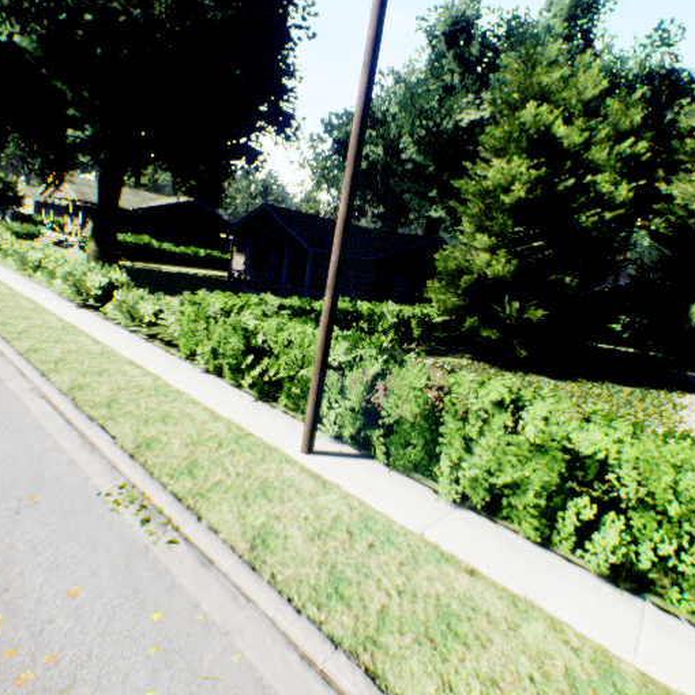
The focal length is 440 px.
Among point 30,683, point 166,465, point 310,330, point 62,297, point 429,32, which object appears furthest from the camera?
point 429,32

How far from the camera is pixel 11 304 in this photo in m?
13.7

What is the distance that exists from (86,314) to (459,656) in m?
14.5

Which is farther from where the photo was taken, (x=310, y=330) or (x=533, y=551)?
(x=310, y=330)

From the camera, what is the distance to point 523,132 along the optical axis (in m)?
16.2

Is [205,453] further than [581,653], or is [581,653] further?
[205,453]

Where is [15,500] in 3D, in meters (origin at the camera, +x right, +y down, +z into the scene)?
(-3.67, 1.68, 4.95)

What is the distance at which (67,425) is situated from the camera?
6857mm

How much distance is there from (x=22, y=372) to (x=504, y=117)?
59.2ft

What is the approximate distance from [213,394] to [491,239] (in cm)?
1248

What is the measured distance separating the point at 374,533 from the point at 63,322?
11.6 metres

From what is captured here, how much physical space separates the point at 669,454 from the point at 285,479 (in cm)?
468

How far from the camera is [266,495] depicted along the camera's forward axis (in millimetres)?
5687

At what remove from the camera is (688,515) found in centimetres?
464

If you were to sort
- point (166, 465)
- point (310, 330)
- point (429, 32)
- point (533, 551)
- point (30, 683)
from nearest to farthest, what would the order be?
point (30, 683) → point (533, 551) → point (166, 465) → point (310, 330) → point (429, 32)

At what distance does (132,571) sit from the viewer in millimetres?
4267

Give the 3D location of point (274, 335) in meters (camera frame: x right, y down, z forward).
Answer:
(-1.43, -0.25, 8.60)

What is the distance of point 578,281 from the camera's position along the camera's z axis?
2433 centimetres

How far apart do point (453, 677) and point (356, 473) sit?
3228 millimetres

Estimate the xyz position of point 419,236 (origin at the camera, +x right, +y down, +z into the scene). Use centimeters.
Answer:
(511, -799, 3064)

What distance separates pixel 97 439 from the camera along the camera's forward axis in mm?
6389

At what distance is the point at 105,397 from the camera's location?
7871 millimetres

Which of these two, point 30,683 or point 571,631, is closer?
point 30,683
